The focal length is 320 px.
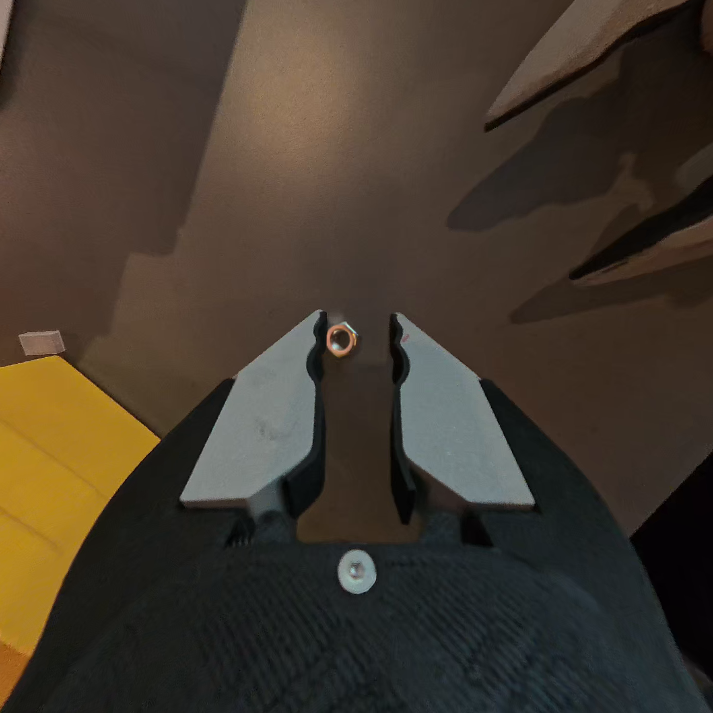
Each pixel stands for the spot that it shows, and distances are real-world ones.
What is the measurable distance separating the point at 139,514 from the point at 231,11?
18.6 cm

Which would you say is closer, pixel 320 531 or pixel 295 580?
pixel 295 580

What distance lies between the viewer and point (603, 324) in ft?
0.588

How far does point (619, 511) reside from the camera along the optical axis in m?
0.219

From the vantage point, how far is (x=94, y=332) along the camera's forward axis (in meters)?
0.167

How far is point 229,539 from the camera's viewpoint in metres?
0.060

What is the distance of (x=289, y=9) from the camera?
0.131m

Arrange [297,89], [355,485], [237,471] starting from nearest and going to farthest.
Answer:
1. [237,471]
2. [297,89]
3. [355,485]

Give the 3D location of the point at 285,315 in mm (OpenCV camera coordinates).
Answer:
(-38, -22, 170)

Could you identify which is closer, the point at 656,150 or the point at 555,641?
the point at 555,641

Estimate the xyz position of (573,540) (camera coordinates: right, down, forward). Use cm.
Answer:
(3.8, 3.2, 5.8)

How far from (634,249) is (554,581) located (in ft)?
0.328

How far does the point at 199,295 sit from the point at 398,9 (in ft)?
0.510

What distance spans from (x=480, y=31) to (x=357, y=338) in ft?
0.483

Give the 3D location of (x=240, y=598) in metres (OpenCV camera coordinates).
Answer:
(-0.017, 0.035, 0.049)

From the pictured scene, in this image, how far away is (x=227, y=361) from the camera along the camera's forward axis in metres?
0.175

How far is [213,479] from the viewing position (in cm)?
6.9

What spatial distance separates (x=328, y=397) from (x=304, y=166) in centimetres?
11.8

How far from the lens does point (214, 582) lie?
0.050 m

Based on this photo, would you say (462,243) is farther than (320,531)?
No

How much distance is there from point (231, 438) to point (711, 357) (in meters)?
0.263

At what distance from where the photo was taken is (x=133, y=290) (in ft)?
0.531

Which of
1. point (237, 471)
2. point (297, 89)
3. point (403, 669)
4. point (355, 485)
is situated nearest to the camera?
point (403, 669)
